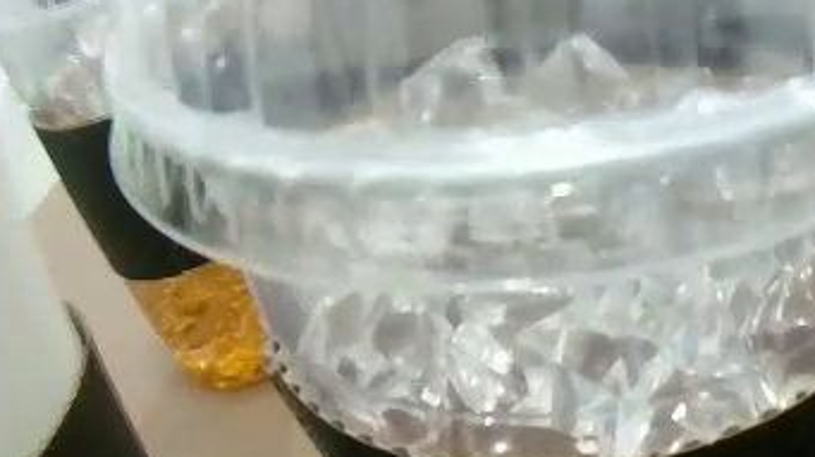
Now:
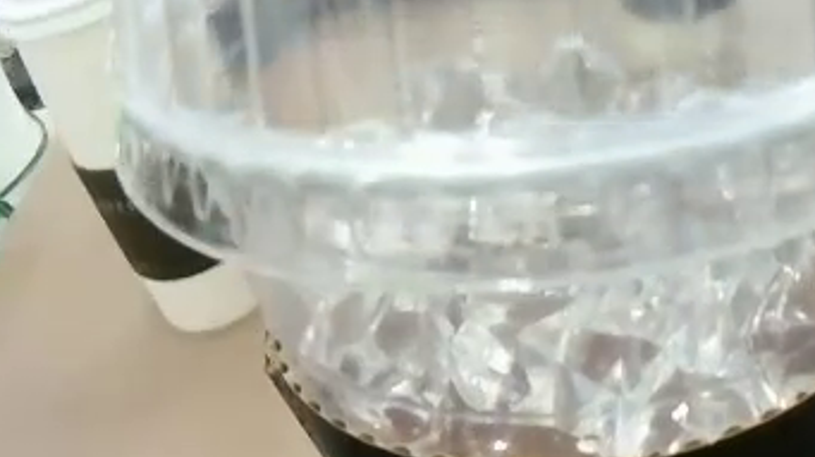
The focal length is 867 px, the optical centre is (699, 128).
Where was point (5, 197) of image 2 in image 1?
hidden
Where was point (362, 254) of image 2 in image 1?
moved
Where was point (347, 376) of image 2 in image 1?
moved
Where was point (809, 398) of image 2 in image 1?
on the gripper
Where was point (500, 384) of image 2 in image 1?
moved
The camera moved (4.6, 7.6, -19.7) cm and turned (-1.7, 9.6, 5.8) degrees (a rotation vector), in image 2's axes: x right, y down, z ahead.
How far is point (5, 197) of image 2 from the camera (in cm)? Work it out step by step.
Match in image 1: hidden, so can't triangulate
Depth ≈ 65.7 cm
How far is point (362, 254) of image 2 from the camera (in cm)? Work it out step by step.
Match in image 1: it moved, so can't triangulate
Depth ≈ 6.8 cm
